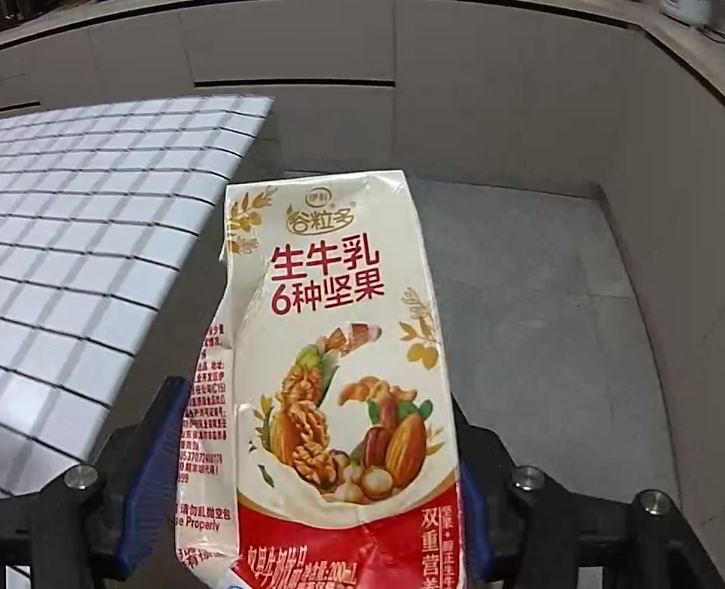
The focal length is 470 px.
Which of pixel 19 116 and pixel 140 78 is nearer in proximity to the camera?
pixel 19 116

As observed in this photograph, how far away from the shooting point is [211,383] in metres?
0.10

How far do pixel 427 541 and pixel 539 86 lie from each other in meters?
1.69

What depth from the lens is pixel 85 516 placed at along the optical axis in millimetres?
63

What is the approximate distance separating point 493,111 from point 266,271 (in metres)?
1.66

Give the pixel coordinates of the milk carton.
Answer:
(334, 388)

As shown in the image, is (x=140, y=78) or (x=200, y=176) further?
(x=140, y=78)

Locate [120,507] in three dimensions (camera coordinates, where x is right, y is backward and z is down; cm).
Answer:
(-4.0, -6.6, 3.8)

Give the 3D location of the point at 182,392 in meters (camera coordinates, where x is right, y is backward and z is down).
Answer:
(-0.042, -0.103, 0.024)

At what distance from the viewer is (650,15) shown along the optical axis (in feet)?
3.94

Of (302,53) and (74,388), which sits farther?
(302,53)

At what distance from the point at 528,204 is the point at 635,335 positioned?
68.9 cm

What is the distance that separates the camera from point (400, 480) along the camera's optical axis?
8.6 centimetres

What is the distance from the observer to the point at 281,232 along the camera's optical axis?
0.381 feet

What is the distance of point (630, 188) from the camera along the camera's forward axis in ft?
4.69

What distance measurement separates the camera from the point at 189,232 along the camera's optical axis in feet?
1.12

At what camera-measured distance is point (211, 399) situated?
0.333ft

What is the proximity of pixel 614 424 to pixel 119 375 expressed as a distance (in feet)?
4.19
